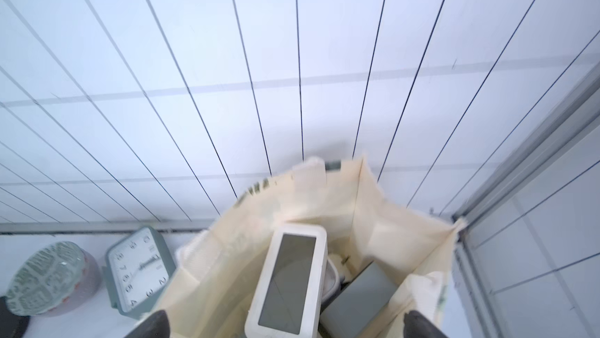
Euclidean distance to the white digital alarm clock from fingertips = 16.3 centimeters
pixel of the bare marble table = Not in the image
